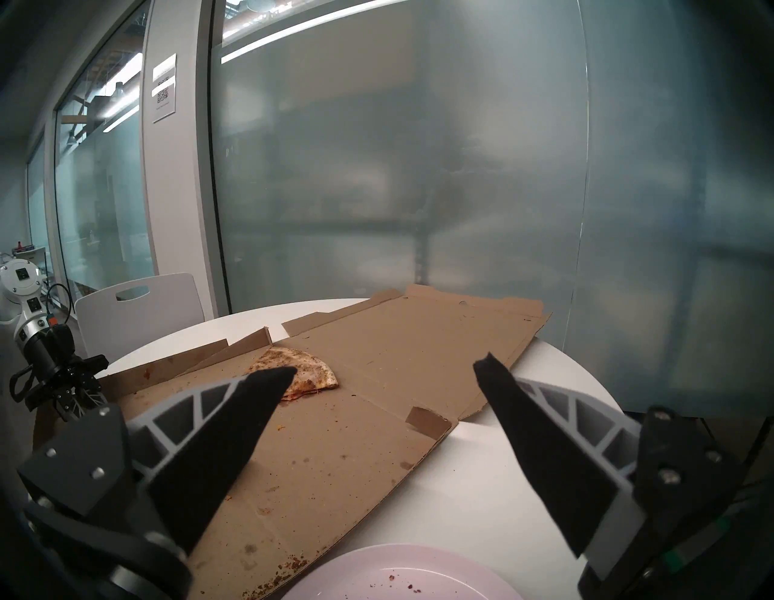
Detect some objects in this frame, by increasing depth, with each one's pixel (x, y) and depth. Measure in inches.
- pizza slice: [313, 375]; 17.2 in
- cardboard pizza box: [401, 363]; 19.7 in
- white plastic chair: [114, 321]; 34.8 in
- white paper sign: [163, 101]; 44.7 in

